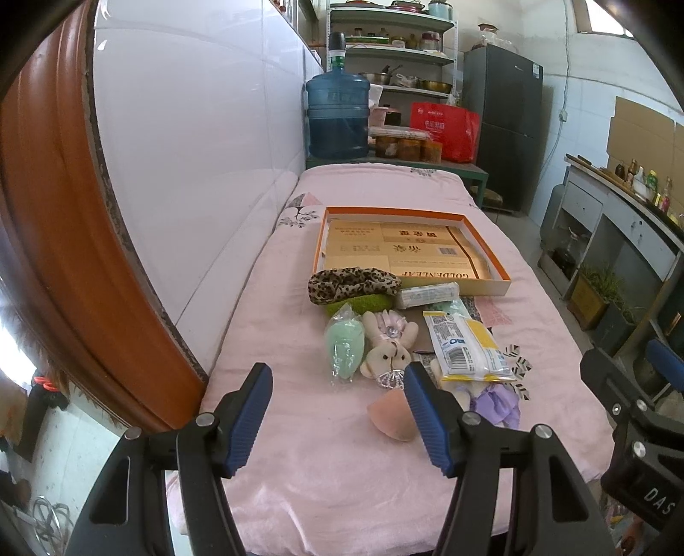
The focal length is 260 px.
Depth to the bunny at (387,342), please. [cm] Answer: Close to 26.7 cm.
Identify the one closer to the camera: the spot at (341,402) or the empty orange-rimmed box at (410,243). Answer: The spot at (341,402) is the nearer one.
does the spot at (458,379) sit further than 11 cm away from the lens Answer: yes
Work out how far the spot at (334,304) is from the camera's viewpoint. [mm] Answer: 307 mm from the camera.
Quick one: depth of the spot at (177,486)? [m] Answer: The depth is 0.164 m.
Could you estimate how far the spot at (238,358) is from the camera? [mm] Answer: Approximately 289 mm.
